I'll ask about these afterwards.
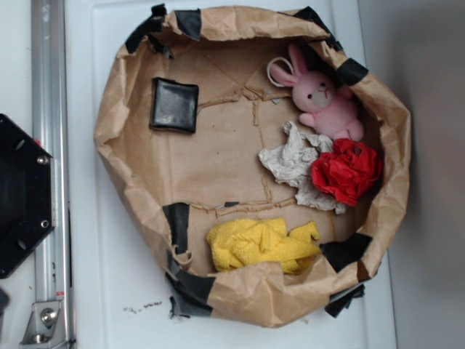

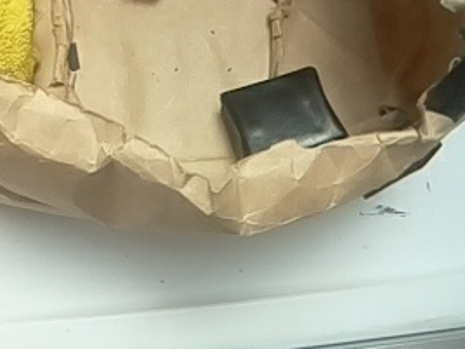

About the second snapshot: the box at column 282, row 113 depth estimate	0.279 m
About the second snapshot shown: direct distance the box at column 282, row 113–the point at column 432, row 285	0.120 m
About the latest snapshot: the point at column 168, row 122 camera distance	0.297 m
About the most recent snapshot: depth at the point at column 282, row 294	0.294 m
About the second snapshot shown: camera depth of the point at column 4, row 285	0.266 m
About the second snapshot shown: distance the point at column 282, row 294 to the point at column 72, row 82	0.150 m
